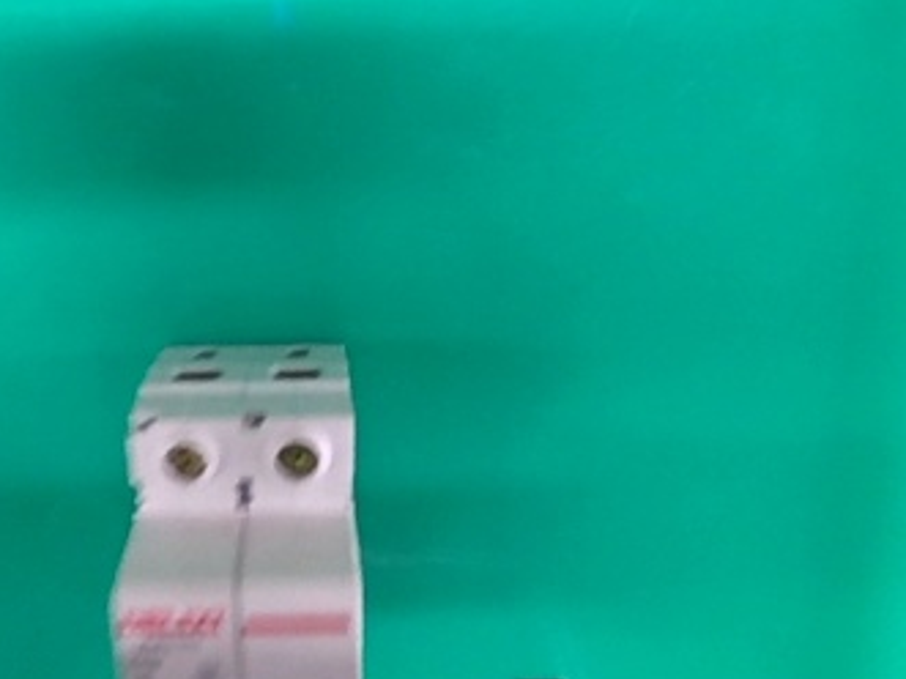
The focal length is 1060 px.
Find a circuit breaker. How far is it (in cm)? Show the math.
Pixel: (244, 611)
Edge pixels: (113, 610), (362, 610)
Apparent size = 362 − 113 = 249 px
Actual size ≈ 3.6 cm
Depth = focal length × actual size ÷ apparent size = 1060 × 3.6 ÷ 249 = 15.3 cm
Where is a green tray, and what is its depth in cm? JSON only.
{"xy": [789, 214], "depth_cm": 20.3}
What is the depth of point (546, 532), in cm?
22.5
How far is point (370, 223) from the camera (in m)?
0.204
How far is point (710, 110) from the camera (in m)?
0.197
